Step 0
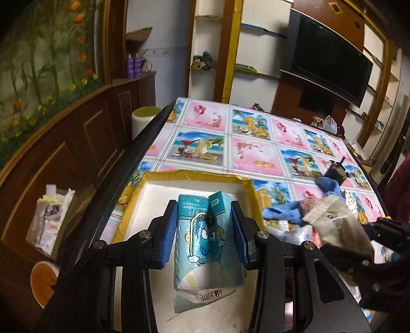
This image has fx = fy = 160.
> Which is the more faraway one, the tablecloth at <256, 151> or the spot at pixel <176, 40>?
the spot at pixel <176, 40>
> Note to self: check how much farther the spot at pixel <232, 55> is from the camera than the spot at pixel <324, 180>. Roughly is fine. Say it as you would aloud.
eighty-four centimetres
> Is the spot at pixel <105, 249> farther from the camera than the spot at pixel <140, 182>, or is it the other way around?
the spot at pixel <140, 182>
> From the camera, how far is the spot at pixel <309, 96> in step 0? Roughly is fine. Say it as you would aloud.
one hundred thirty centimetres
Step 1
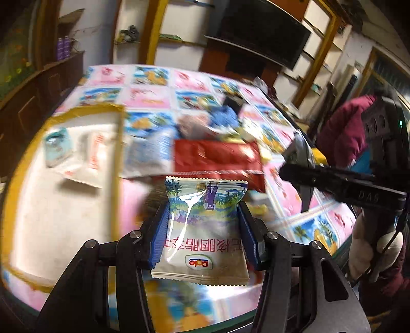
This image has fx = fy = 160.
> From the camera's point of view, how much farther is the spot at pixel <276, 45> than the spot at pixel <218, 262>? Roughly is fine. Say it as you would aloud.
one hundred fourteen centimetres
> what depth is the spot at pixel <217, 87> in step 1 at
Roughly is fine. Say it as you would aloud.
fifty-four centimetres
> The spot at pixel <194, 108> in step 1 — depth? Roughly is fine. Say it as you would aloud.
thirty-nine centimetres
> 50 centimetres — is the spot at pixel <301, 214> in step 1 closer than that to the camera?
yes
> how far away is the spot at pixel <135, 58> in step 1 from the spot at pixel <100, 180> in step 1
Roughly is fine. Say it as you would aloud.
one hundred fifty-four centimetres
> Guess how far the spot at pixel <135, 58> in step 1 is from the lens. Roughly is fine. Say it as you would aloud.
one hundred fifteen centimetres
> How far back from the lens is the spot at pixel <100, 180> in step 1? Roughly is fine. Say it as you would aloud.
seventeen centimetres
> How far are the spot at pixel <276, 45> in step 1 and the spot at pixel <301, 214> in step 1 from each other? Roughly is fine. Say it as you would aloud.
one hundred eighty-six centimetres
